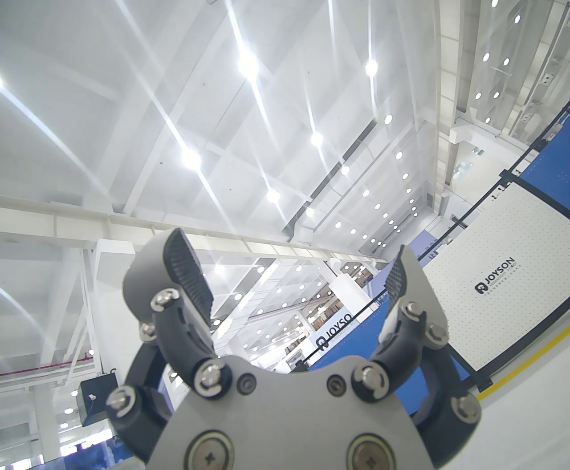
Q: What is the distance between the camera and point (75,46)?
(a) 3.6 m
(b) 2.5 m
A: (a) 3.6 m
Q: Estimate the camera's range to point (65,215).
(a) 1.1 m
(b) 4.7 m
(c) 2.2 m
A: (b) 4.7 m
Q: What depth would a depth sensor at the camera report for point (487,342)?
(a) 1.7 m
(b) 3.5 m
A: (a) 1.7 m
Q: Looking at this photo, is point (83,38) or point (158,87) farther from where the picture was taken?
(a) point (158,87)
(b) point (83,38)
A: (a) point (158,87)
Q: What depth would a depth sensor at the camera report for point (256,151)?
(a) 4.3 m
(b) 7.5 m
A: (b) 7.5 m
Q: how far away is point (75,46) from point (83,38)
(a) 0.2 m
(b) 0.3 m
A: (a) 0.2 m
